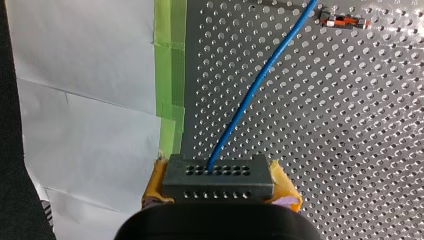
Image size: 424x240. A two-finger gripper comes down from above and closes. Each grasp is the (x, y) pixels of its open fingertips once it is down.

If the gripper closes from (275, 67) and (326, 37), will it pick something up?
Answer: No

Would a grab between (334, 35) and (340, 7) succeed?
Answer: Yes

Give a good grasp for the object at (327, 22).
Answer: [[335, 40], [343, 2]]

